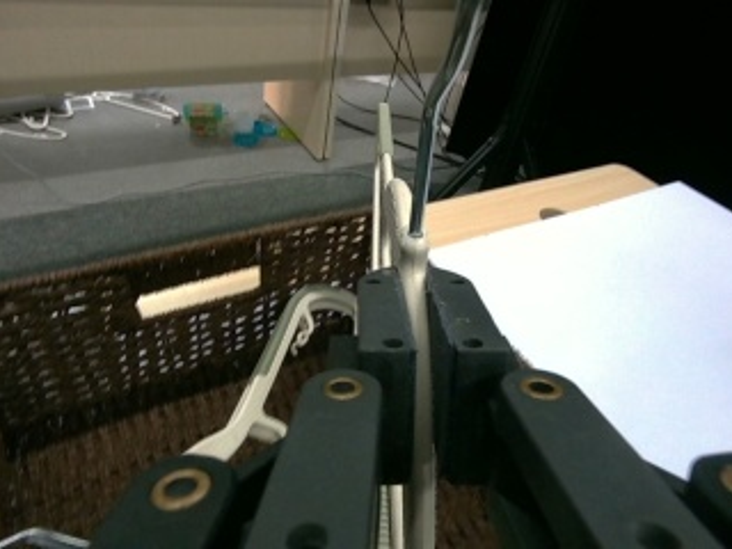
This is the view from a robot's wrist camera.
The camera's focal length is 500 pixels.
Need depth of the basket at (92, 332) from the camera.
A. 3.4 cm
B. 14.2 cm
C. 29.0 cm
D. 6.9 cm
C
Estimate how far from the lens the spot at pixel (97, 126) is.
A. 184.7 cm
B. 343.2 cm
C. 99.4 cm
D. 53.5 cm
A
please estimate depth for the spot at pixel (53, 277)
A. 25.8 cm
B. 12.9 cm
A
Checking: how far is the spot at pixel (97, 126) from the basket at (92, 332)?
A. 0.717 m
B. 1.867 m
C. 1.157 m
B
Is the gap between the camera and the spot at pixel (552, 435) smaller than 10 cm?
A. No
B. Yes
B
